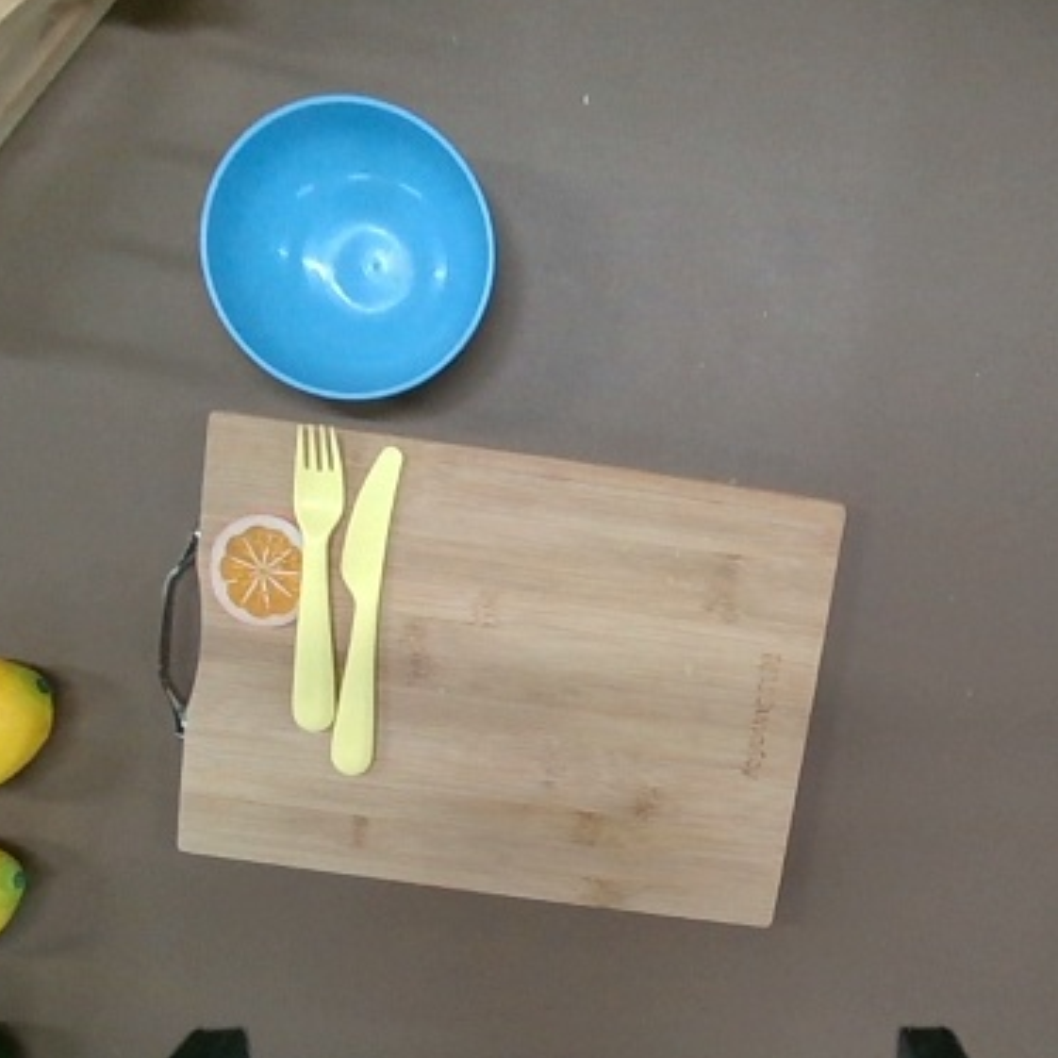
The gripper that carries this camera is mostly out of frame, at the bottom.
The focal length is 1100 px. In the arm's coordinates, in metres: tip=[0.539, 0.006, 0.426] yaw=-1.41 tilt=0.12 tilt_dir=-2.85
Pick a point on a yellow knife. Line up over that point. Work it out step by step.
Yellow knife: pixel (363, 555)
Where the gripper would land: (611, 588)
Error right in the picture ≈ -0.127 m
Error up in the picture ≈ 0.021 m
Picture right, in the arm's axes = (cos(yaw), sin(yaw)) = (cos(-1.41), sin(-1.41)) = (0.160, -0.987)
Picture up, in the arm's axes = (-sin(yaw), cos(yaw)) = (0.987, 0.160)
Move = error right × picture right + error up × picture up = -0.127 × (0.160, -0.987) + 0.021 × (0.987, 0.160) = (0.000, 0.129) m
Target = tip + move = (0.539, 0.006) + (0.000, 0.129) = (0.539, 0.135) m
Length of the move = √(0.000² + 0.129²) = 0.129 m
Already lined up (within 0.02 m)? 0.129 ≥ 0.02, so no
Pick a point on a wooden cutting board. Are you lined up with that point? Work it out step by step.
Wooden cutting board: pixel (601, 637)
Where the gripper would land: (611, 588)
Error right in the picture ≈ -0.006 m
Error up in the picture ≈ -0.025 m
Picture right, in the arm's axes = (cos(yaw), sin(yaw)) = (cos(-1.41), sin(-1.41)) = (0.160, -0.987)
Picture up, in the arm's axes = (-sin(yaw), cos(yaw)) = (0.987, 0.160)
Move = error right × picture right + error up × picture up = -0.006 × (0.160, -0.987) + (-0.025) × (0.987, 0.160) = (-0.026, 0.002) m
Target = tip + move = (0.539, 0.006) + (-0.026, 0.002) = (0.513, 0.008) m
Length of the move = √((-0.026)² + 0.002²) = 0.026 m
Lined up (within 0.02 m)? 0.026 ≥ 0.02, so no
